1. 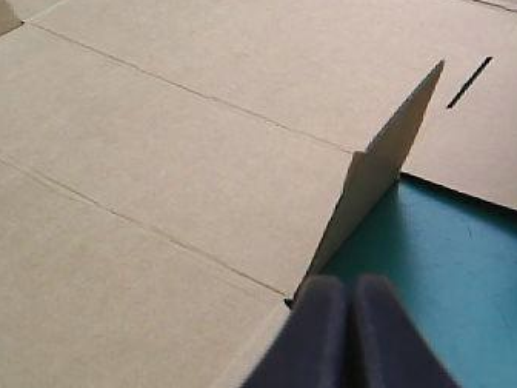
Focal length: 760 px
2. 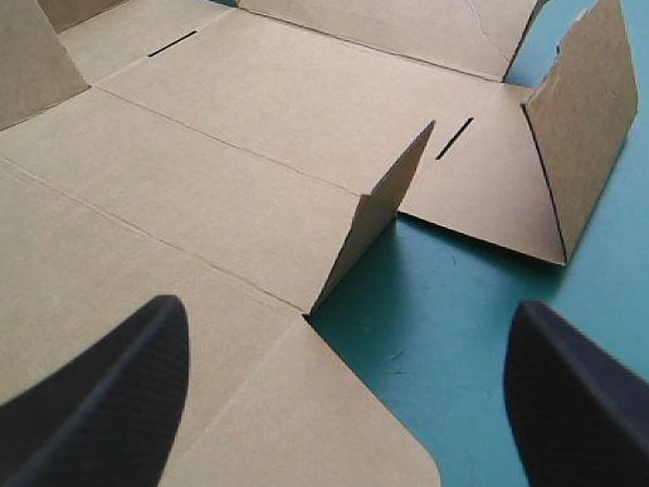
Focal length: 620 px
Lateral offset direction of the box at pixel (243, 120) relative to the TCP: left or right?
Left.

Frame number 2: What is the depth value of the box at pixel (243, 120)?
18.1 in or so.

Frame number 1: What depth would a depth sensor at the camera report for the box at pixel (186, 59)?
Roughly 18.1 in.

